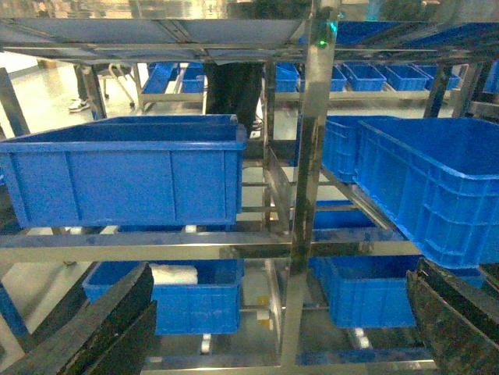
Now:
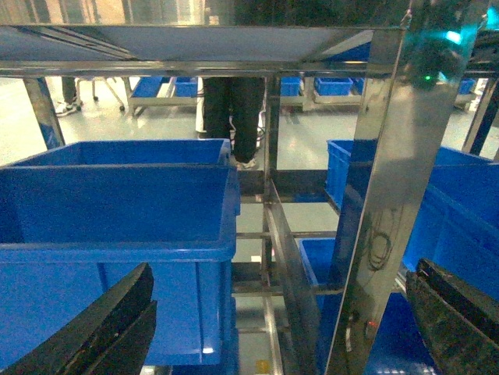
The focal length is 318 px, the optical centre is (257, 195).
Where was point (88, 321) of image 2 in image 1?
on the gripper
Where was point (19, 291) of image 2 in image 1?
[121, 173]
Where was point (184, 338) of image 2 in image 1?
[214, 208]
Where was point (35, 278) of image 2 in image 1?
[131, 164]
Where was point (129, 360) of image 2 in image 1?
on the gripper
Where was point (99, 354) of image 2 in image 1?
on the gripper
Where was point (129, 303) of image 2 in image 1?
on the gripper
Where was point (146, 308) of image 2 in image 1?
on the gripper
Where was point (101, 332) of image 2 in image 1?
on the gripper
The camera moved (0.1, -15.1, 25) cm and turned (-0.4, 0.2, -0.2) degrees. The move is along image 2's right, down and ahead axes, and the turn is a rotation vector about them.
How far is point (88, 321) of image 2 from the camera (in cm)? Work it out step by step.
Same point in image 1: it moves with the camera, so can't triangulate
Depth by eye ≈ 7.4 cm
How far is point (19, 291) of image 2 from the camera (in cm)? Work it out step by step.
Same point in image 1: (121, 173)
Lens distortion: small
Without the rotation = (121, 173) rotated by (0.4, -0.2, 0.2) degrees = (120, 170)
Shift in y = 170 − 291 = -121 px
Pixels from centre = 170 − 195 = -25 px
Depth = (focal length × move down − pixels from centre × move ahead) / shift = (318 × (-15.1) − (-25) × 25) / (-121) = (-4801.8 − (-625)) / (-121) = -4176.8 / (-121) = 34.5 cm
